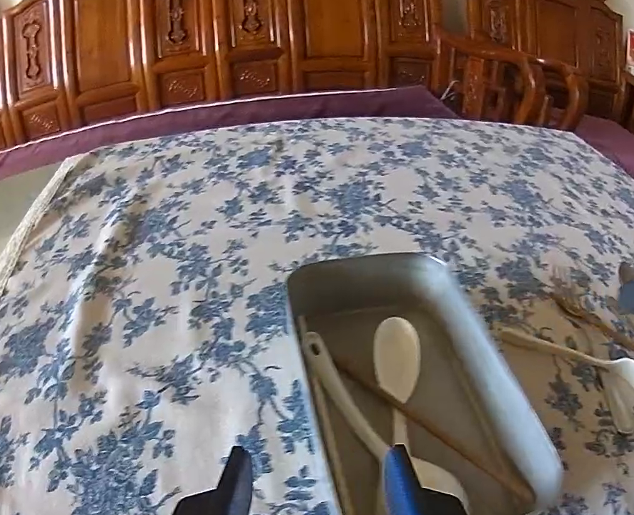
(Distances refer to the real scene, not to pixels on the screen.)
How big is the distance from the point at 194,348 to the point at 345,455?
145 millimetres

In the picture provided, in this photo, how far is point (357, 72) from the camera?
51.68 inches

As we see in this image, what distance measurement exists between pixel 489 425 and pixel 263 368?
0.543 ft

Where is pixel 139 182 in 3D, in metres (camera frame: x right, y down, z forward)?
(-0.242, -0.112, 0.570)

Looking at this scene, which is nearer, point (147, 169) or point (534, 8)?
point (147, 169)

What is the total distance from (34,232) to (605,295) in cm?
66.8

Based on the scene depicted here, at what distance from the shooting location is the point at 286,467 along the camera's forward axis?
0.245 metres

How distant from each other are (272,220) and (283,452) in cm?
27.2

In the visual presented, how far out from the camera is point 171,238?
1.480 feet

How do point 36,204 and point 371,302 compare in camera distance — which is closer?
point 371,302

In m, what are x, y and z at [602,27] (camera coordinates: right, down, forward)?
(1.079, -0.974, 1.287)

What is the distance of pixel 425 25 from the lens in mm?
1272

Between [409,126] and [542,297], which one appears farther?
[409,126]

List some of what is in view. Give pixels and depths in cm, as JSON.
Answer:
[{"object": "floral tablecloth", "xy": [150, 320], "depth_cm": 35.1}, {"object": "pale spoon", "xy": [397, 356], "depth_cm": 29.6}, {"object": "metal tray", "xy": [493, 378], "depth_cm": 25.8}, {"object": "white plastic fork", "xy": [618, 367], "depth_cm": 30.0}, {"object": "white ladle", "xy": [343, 406], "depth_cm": 27.5}, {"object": "chopstick", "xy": [437, 433], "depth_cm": 26.0}]

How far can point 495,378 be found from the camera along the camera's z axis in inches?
9.99

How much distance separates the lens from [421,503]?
86 millimetres

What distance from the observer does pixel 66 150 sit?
3.477 feet

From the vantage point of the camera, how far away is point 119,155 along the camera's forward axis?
25.81 inches
